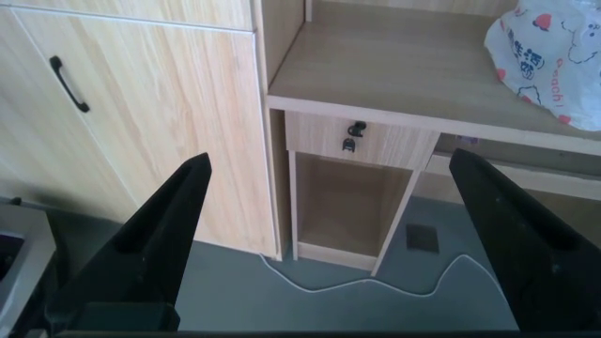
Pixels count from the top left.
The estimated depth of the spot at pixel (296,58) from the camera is 63.8cm.
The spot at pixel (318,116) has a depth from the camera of 57.7cm.
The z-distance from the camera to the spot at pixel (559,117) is 52.3cm.
